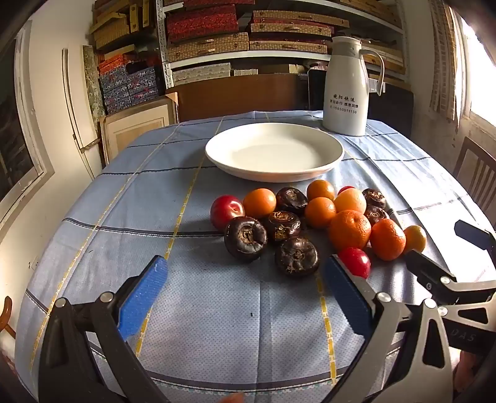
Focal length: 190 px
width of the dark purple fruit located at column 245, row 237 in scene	0.041m
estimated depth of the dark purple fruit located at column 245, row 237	0.182m
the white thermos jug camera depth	0.390m
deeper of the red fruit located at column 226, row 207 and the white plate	the white plate
